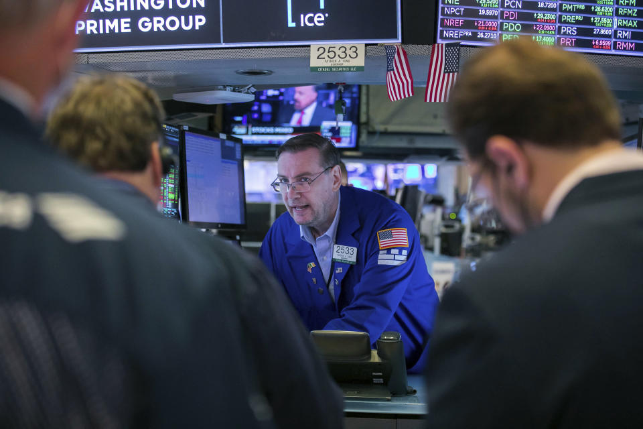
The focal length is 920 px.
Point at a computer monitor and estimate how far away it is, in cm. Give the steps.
Pixel: (295, 116)
Endpoints: (225, 120), (359, 110)
Size in pixels = √((359 − 225)² + (120 − 110)²) = 134 px
Physical size ≈ 65.2 cm
Distance = focal length × physical size / size in pixels = 920 × 65.2 / 134 = 447.6 cm
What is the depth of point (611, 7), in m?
2.54
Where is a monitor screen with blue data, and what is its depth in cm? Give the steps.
Pixel: (212, 179)
Endpoints: (203, 130), (220, 228)
Size in pixels = √((220 − 203)² + (228 − 130)²) = 99 px
Physical size ≈ 26.4 cm
Distance = focal length × physical size / size in pixels = 920 × 26.4 / 99 = 245.3 cm
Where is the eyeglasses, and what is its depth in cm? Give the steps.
Pixel: (295, 184)
Endpoints: (272, 188), (332, 167)
Size in pixels = √((332 − 272)² + (188 − 167)²) = 64 px
Physical size ≈ 17.6 cm
Distance = focal length × physical size / size in pixels = 920 × 17.6 / 64 = 253.0 cm
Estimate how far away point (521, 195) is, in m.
1.44
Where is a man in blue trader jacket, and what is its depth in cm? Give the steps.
Pixel: (347, 253)
Endpoints: (277, 150), (422, 365)
Size in pixels = √((422 − 277)² + (365 − 150)²) = 259 px
Physical size ≈ 70.8 cm
Distance = focal length × physical size / size in pixels = 920 × 70.8 / 259 = 251.5 cm
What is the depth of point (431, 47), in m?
2.41
